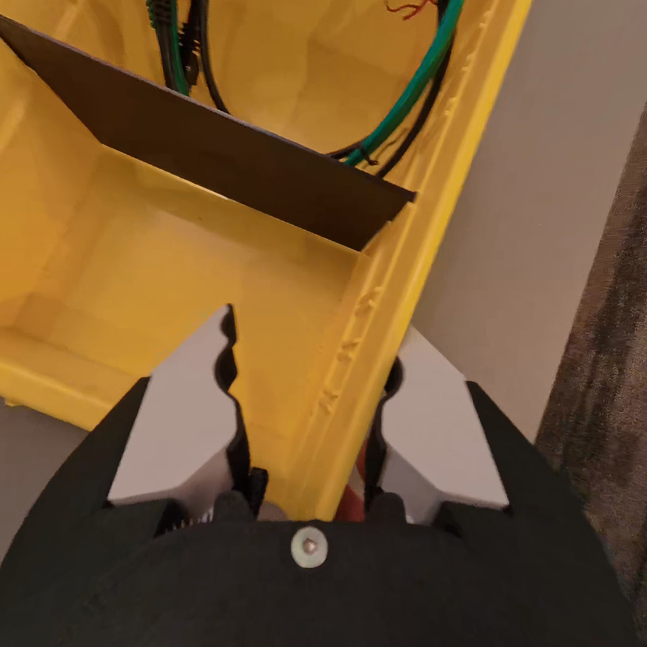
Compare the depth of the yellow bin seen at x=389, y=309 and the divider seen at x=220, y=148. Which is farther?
the divider
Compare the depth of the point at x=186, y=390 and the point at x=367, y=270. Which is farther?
the point at x=367, y=270
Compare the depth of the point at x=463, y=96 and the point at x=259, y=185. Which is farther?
the point at x=259, y=185
